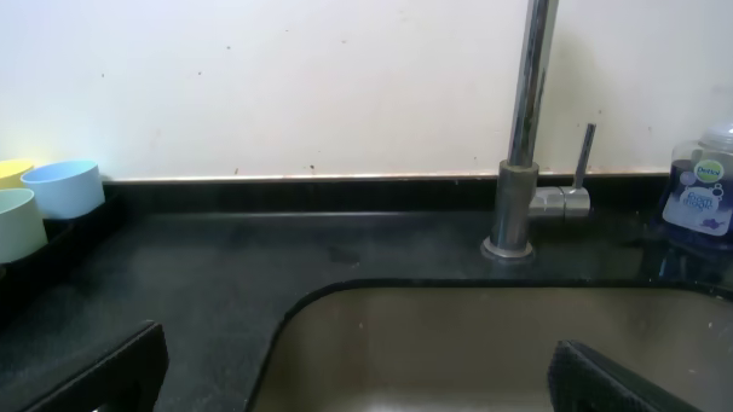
distance camera the spot at pixel column 584, row 162
Measure in cm.
=> The spot at pixel column 584, row 162 sits about 40.3 cm away.
What is the distance between the camera and the blue soap bottle at column 708, row 190, in cm?
=> It's about 43.0 cm away.
Find the distance between the spot at pixel column 390, row 234 and the camera. Measure in cm.
=> It's about 48.0 cm away.
For my depth test, please say which of the faucet at column 523, row 135 and the spot at pixel column 144, row 135 is the farther object.
=> Probably the spot at pixel column 144, row 135.
Length of the straight line joining the faucet at column 523, row 135 and the spot at pixel column 144, row 135, in cm?
=> I get 45.1 cm.
From the camera, how far is the spot at pixel column 286, row 122, in cm?
=> It's about 49.1 cm away.
I need the actual distance from the spot at pixel column 138, row 181 to the blue soap bottle at column 708, row 190, not the on-screen one. Measure in cm.
=> Roughly 67.6 cm.
Depth to the spot at pixel column 211, row 162, please. Measure in cm.
=> It's about 51.4 cm away.
